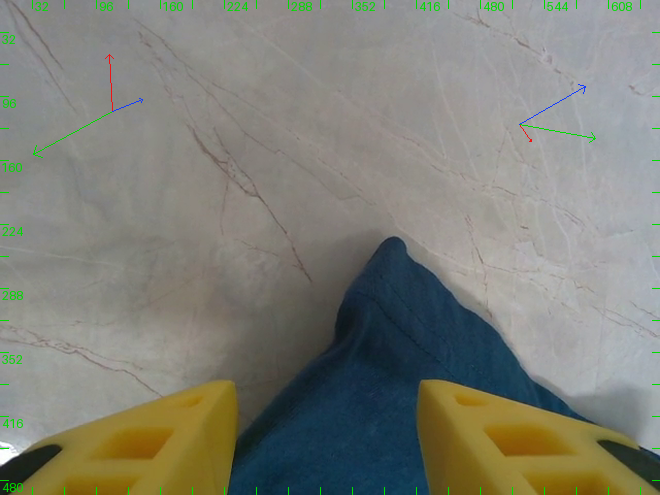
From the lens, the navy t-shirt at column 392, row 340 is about 11.0 cm away.
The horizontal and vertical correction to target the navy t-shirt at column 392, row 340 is 1.8 cm right and 0.2 cm up.
